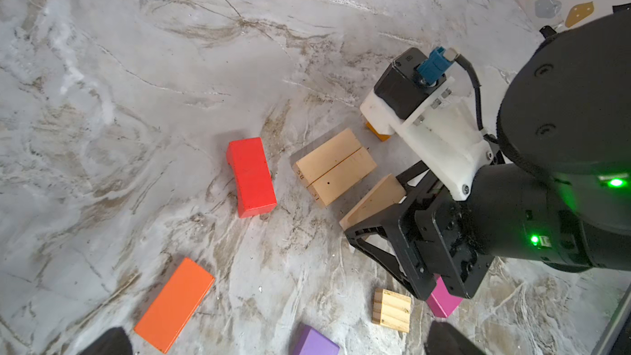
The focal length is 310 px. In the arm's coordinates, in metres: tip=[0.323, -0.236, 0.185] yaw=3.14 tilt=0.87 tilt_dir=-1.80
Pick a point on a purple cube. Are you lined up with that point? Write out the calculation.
Purple cube: at (314, 352)
Going straight down, the gripper lands at: (223, 317)
Offset right in the image ≈ 0.074 m
Offset up in the image ≈ -0.025 m
Image right, in the arm's axes = (cos(yaw), sin(yaw)) = (cos(3.14), sin(3.14)) = (-1.000, 0.002)
Image up, in the arm's axes = (-sin(yaw), cos(yaw)) = (-0.002, -1.000)
Move = offset right · image right + offset up · image up = 0.074 · (-1.000, 0.002) + (-0.025) · (-0.002, -1.000) = (-0.074, 0.025) m
New position = tip + move = (0.323, -0.236) + (-0.074, 0.025) = (0.249, -0.211) m
Distance to move = √((-0.074)² + 0.025²) = 0.078 m
Lined up (within 0.02 m)? 0.078 ≥ 0.02, so no
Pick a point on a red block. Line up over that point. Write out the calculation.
Red block: at (245, 154)
Going straight down, the gripper lands at: (223, 317)
Offset right in the image ≈ 0.008 m
Offset up in the image ≈ 0.124 m
Image right, in the arm's axes = (cos(yaw), sin(yaw)) = (cos(3.14), sin(3.14)) = (-1.000, 0.002)
Image up, in the arm's axes = (-sin(yaw), cos(yaw)) = (-0.002, -1.000)
Move = offset right · image right + offset up · image up = 0.008 · (-1.000, 0.002) + 0.124 · (-0.002, -1.000) = (-0.008, -0.124) m
New position = tip + move = (0.323, -0.236) + (-0.008, -0.124) = (0.315, -0.360) m
Distance to move = √((-0.008)² + (-0.124)²) = 0.124 m
Lined up before the move (within 0.02 m)? 0.124 ≥ 0.02, so no
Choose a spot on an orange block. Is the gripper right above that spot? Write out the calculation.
Orange block: at (166, 316)
Going straight down, the gripper lands at: (223, 317)
Offset right in the image ≈ -0.044 m
Offset up in the image ≈ 0.002 m
Image right, in the arm's axes = (cos(yaw), sin(yaw)) = (cos(3.14), sin(3.14)) = (-1.000, 0.002)
Image up, in the arm's axes = (-sin(yaw), cos(yaw)) = (-0.002, -1.000)
Move = offset right · image right + offset up · image up = -0.044 · (-1.000, 0.002) + 0.002 · (-0.002, -1.000) = (0.044, -0.002) m
New position = tip + move = (0.323, -0.236) + (0.044, -0.002) = (0.367, -0.238) m
Distance to move = √(0.044² + (-0.002)²) = 0.044 m
Lined up (within 0.02 m)? 0.044 ≥ 0.02, so no
